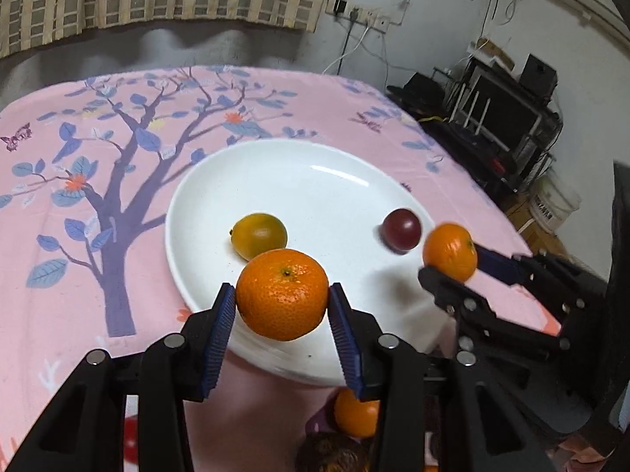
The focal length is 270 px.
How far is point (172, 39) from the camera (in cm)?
71.5
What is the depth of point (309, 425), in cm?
13.6
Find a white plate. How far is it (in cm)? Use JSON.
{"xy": [328, 182], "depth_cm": 29.3}
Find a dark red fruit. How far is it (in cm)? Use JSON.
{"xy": [402, 229], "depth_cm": 23.1}
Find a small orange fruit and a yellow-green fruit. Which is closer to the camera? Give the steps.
Small orange fruit: pixel (356, 413), depth ≈ 12.4 cm
Yellow-green fruit: pixel (258, 235), depth ≈ 18.8 cm
Compare the depths: 12.4 < 18.8
Closer to the camera: small orange fruit
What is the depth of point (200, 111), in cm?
35.0
